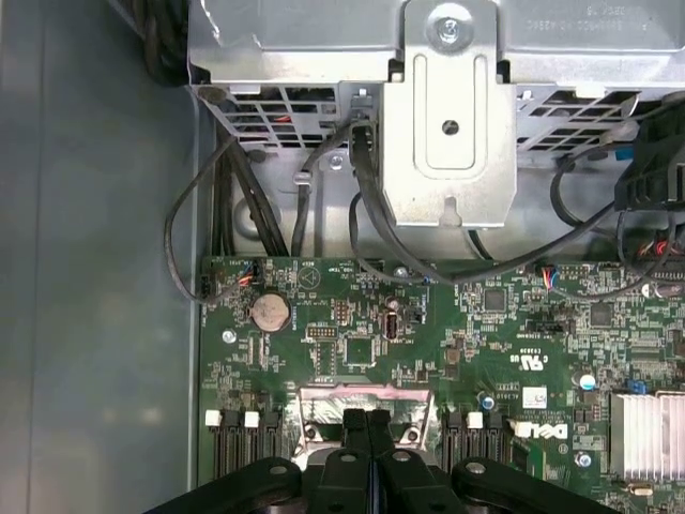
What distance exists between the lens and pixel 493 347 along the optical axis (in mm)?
232

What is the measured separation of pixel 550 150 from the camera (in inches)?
9.31

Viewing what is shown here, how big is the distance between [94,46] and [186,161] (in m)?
0.09

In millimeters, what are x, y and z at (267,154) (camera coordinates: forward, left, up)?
(253, 43, 64)

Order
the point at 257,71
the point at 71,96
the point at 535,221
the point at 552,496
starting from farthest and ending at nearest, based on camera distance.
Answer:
the point at 535,221
the point at 257,71
the point at 71,96
the point at 552,496

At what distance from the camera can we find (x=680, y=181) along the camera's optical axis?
158 millimetres

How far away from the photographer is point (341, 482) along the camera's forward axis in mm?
95

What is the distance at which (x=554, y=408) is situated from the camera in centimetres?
23.0

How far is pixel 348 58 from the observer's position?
0.16m

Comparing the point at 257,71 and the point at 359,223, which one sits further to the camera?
the point at 359,223

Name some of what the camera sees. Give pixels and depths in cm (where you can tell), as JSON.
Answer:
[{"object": "perforated silvery metal drive cage", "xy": [448, 107], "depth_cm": 15.4}, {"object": "round silvery coin battery", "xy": [270, 312], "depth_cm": 22.9}, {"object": "cpu cover", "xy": [364, 397]}]

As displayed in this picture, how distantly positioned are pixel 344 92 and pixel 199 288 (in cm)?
13.0

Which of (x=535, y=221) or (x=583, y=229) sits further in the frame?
(x=535, y=221)

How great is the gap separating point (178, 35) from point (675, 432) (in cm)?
30.1

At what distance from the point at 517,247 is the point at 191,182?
0.18 m

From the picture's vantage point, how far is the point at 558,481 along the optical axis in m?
0.23

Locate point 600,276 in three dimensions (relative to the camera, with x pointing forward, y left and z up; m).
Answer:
(0.232, -0.144, -0.008)

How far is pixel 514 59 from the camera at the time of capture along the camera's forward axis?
15.5 cm
